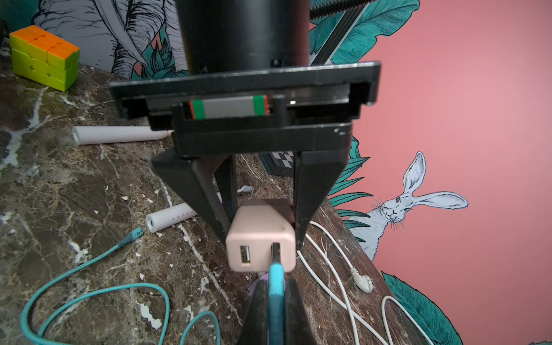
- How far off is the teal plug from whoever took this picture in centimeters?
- Roughly 8.9 centimeters.
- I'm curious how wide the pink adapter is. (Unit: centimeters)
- Roughly 3.9 centimeters.
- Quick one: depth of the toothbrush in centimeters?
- Roughly 27.3 centimeters.
